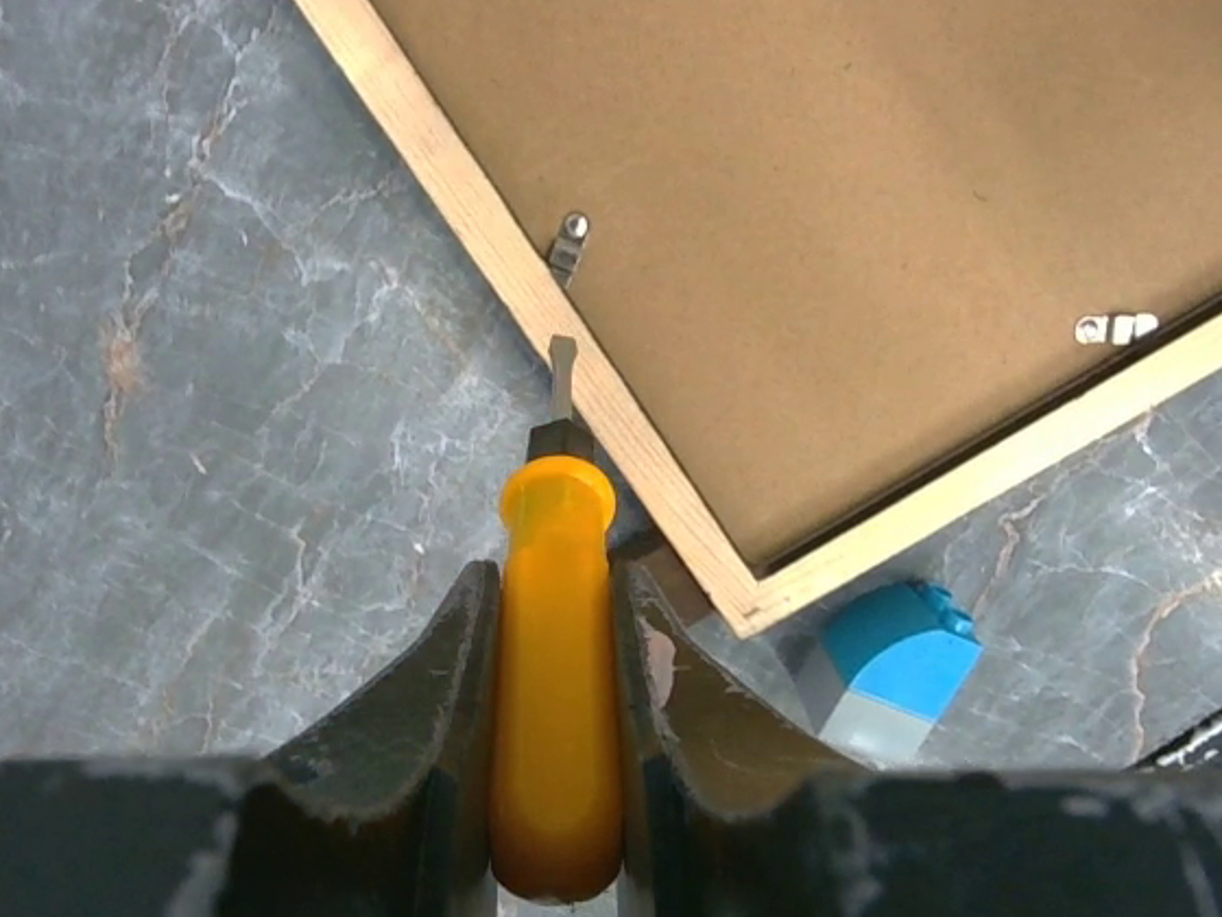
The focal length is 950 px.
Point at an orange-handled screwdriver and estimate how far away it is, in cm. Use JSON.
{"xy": [557, 527], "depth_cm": 14.5}
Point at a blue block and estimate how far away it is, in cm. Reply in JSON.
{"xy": [893, 660], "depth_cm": 28.2}
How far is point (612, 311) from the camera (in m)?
0.267
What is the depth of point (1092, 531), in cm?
30.2
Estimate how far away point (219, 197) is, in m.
0.263
